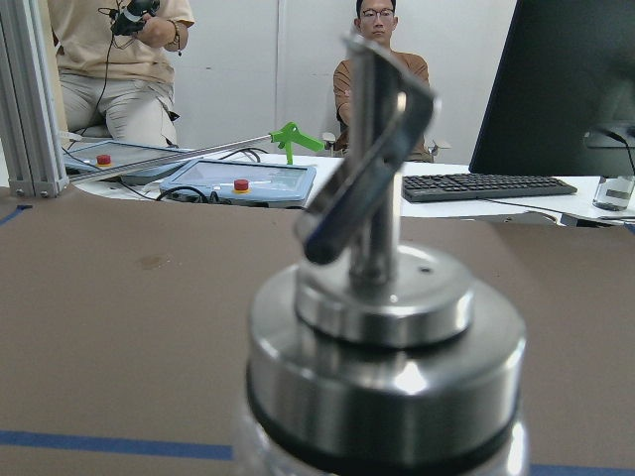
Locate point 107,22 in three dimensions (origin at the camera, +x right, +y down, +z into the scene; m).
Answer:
(-0.698, -0.709, 1.513)

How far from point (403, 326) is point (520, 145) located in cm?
65.3

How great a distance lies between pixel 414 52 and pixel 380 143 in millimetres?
2393

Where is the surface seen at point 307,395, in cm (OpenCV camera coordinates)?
(-0.4, 4.9, 14.3)

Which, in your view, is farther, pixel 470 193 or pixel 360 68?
pixel 470 193

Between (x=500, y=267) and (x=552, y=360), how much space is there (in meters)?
0.160

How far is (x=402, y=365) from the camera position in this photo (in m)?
0.143

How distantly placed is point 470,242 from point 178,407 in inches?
15.80

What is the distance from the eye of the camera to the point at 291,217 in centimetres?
60.7

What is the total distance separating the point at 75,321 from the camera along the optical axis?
0.377 m

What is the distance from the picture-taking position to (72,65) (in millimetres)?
1530

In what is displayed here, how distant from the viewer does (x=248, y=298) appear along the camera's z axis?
16.70 inches

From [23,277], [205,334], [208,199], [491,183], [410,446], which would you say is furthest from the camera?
[491,183]

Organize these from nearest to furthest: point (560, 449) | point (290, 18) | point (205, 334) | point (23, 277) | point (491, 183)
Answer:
point (560, 449), point (205, 334), point (23, 277), point (491, 183), point (290, 18)

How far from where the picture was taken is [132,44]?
154.3 cm

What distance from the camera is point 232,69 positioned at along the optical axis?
7.657ft

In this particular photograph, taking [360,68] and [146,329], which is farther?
[146,329]

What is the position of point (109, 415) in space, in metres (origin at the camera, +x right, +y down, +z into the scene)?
(-0.133, 0.114, 0.291)

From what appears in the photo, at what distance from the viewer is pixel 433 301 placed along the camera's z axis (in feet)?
0.489

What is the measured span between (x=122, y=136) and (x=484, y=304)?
1.461 metres

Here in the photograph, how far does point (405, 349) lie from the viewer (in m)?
0.147

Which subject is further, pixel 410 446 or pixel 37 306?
pixel 37 306

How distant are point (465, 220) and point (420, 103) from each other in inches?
20.45
